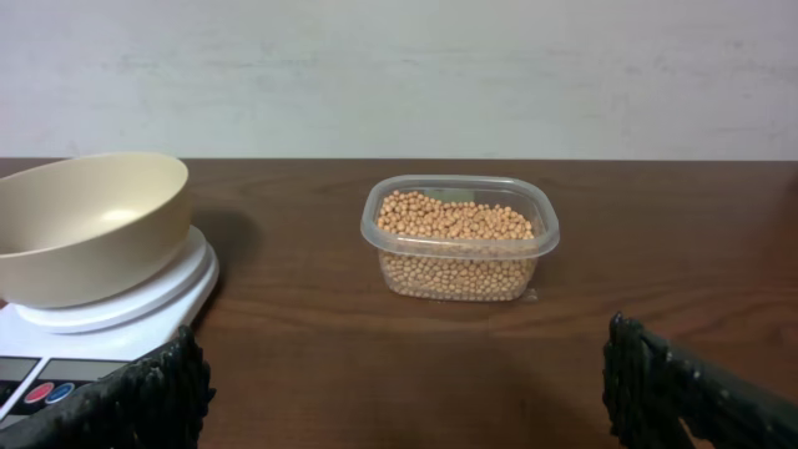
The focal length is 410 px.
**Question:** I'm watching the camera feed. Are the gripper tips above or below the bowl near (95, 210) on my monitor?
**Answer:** below

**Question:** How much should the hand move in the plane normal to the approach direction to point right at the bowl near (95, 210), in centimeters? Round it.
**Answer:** left: 29, down: 8

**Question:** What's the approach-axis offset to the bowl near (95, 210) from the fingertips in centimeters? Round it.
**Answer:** 28

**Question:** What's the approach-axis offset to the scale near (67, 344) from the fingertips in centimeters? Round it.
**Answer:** 15

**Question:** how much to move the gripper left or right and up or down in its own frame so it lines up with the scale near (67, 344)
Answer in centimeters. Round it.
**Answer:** left: 23, down: 13

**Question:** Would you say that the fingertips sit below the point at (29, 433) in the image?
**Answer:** no

